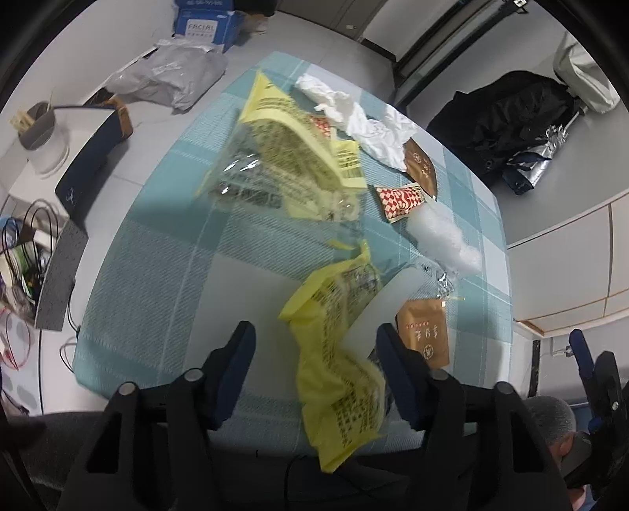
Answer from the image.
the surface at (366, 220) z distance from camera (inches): 7
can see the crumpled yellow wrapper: Yes
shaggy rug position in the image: No shaggy rug in view
